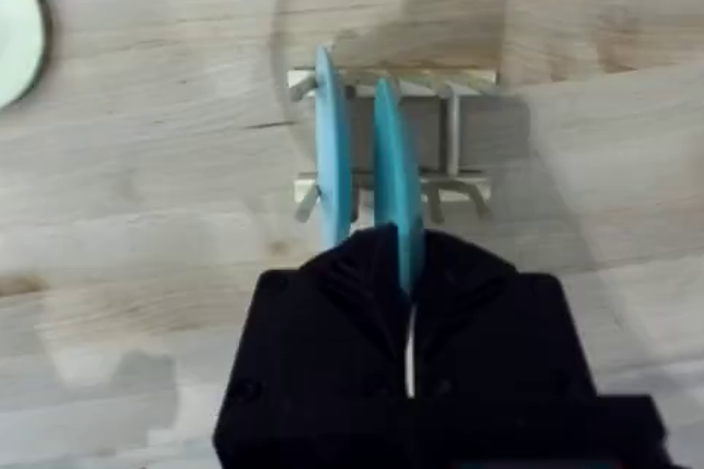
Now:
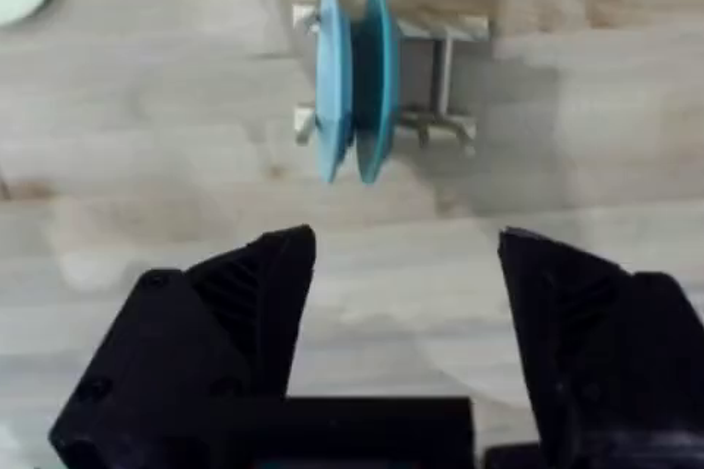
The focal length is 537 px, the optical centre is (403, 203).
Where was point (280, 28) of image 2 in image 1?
[273, 96]
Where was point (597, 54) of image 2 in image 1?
[616, 100]
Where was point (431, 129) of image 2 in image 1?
[443, 193]
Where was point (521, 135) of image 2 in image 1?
[540, 191]
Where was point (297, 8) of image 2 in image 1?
[291, 74]
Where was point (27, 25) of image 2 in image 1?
[11, 111]
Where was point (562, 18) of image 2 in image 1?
[574, 64]
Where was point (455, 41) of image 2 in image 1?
[462, 98]
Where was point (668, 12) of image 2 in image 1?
[688, 50]
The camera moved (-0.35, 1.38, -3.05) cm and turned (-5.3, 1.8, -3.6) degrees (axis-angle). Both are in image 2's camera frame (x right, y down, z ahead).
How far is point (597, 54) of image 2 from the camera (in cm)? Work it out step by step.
Match in image 1: (616, 100)
Lens distortion: small
With the camera's turn undone = (616, 100) rotated by (5.3, -1.8, 3.6) degrees = (609, 62)
Shift in x = 609 − 597 = 12 px
Pixels from centre = 609 − 403 = 206 px
Depth = (focal length × move right − pixels from centre × move ahead) / shift = (537 × (-0.35) − 206 × (-3.05)) / 12 = (-187.95 − (-628.3)) / 12 = 440.35 / 12 = 36.7 cm
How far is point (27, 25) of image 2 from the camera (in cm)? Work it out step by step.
Match in image 1: (11, 111)
Lens distortion: small
With the camera's turn undone = (11, 111) rotated by (5.3, -1.8, 3.6) degrees = (-16, 30)
Shift in x = -16 − 27 = -43 px
Pixels from centre = -16 − 403 = -419 px
Depth = (focal length × move right − pixels from centre × move ahead) / shift = (537 × (-0.35) − (-419) × (-3.05)) / (-43) = (-187.95 − 1277.95) / (-43) = -1465.9 / (-43) = 34.1 cm
